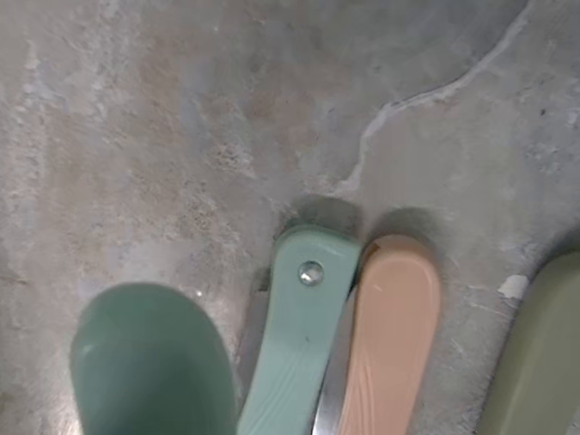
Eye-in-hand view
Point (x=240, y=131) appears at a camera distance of 16.1 cm.
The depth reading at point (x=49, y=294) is 16.2 cm.
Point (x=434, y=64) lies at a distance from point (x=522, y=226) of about 5.0 cm.
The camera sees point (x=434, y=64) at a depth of 16.6 cm.
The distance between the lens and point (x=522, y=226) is 18.3 cm.
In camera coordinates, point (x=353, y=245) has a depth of 17.0 cm.
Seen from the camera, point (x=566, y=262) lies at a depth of 18.2 cm.
